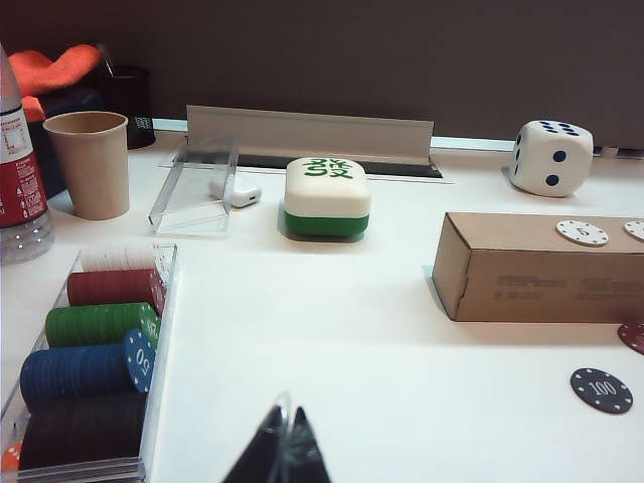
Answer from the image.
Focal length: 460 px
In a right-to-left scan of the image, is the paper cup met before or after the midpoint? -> after
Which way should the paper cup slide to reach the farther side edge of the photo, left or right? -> right
